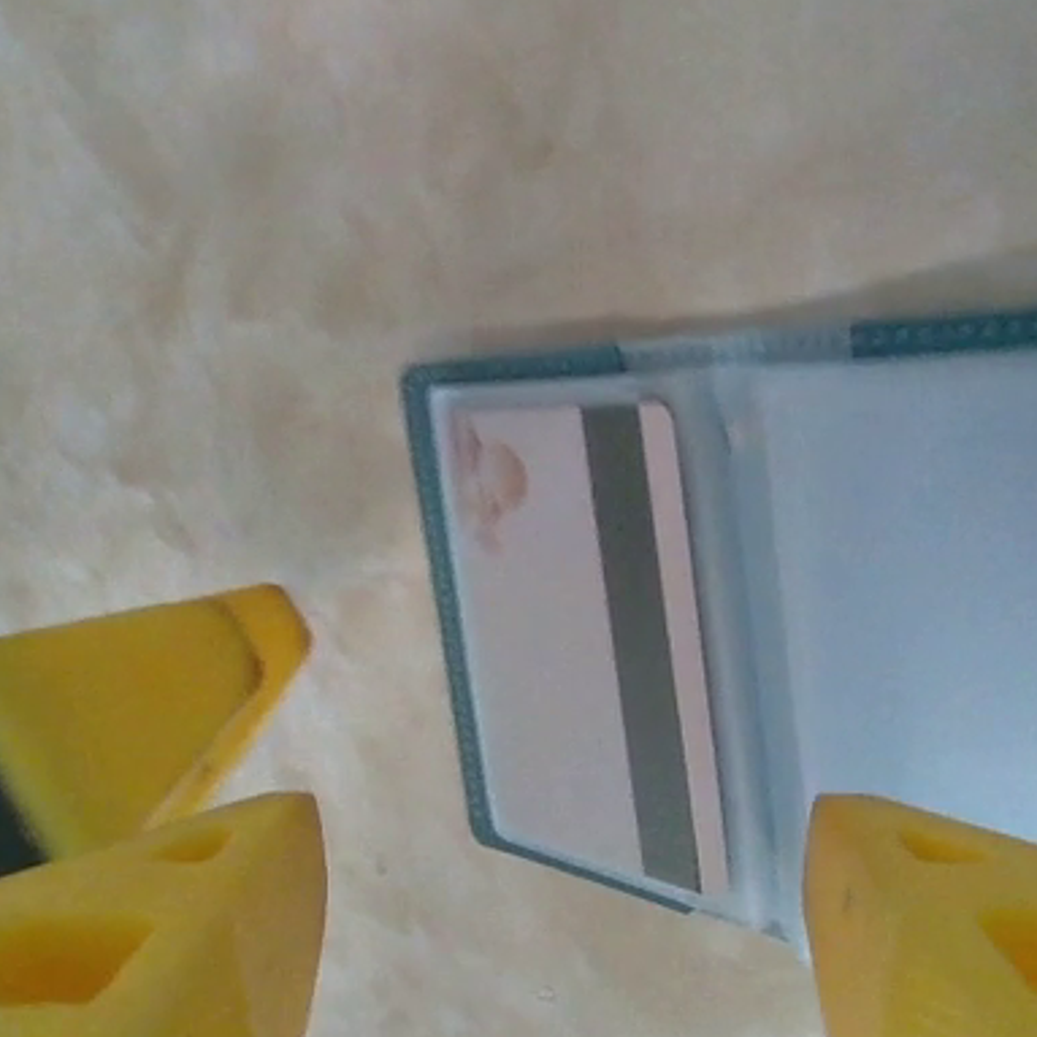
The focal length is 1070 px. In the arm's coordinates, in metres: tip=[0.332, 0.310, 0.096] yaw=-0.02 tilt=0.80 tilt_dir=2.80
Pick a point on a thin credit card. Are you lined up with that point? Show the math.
Thin credit card: at (569, 502)
Spot straight below the gripper: (929, 627)
Error right in the image ≈ -0.068 m
Error up in the image ≈ 0.004 m
Image right, in the arm's axes = (cos(yaw), sin(yaw)) = (cos(-0.02), sin(-0.02)) = (1.000, -0.020)
Image up, in the arm's axes = (-sin(yaw), cos(yaw)) = (0.020, 1.000)
Move = error right × image right + error up × image up = -0.068 × (1.000, -0.020) + 0.004 × (0.020, 1.000) = (-0.068, 0.005) m
Goal = tip + move = (0.332, 0.310) + (-0.068, 0.005) = (0.264, 0.315) m
Distance to move = √((-0.068)² + 0.005²) = 0.068 m
Lined up (within 0.02 m)? 0.068 ≥ 0.02, so no
